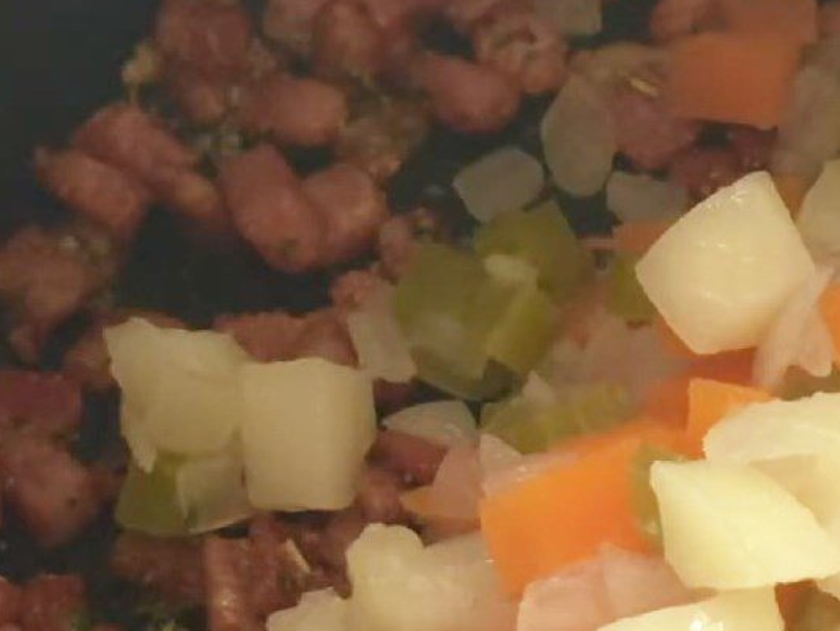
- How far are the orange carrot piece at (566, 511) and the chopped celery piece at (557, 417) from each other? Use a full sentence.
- A straight line from the orange carrot piece at (566, 511) to the chopped celery piece at (557, 417) would be 1.5 centimetres long.
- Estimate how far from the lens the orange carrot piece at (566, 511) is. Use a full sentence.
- The distance from the camera to the orange carrot piece at (566, 511) is 21.6 centimetres.
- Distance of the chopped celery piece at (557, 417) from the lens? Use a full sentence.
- The chopped celery piece at (557, 417) lies at roughly 23.0 centimetres from the camera.
